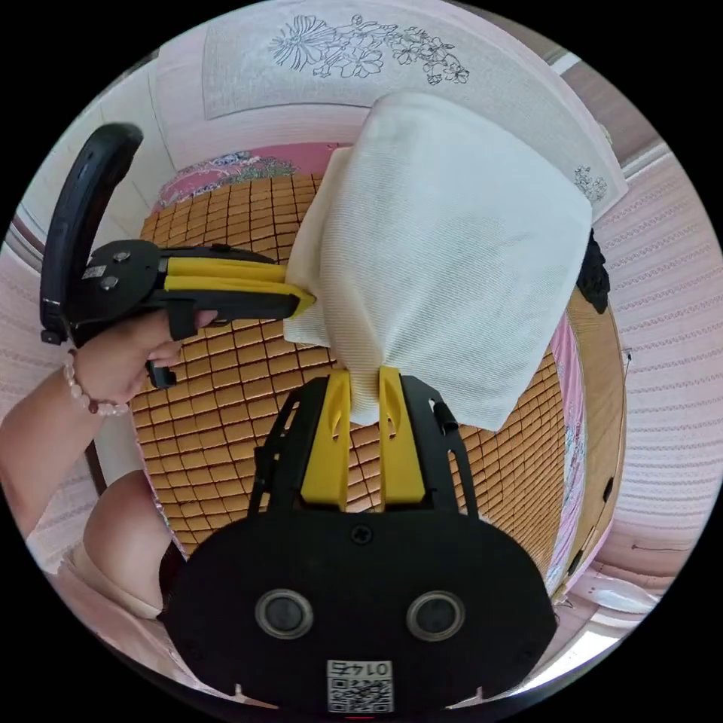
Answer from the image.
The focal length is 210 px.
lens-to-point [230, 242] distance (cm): 22
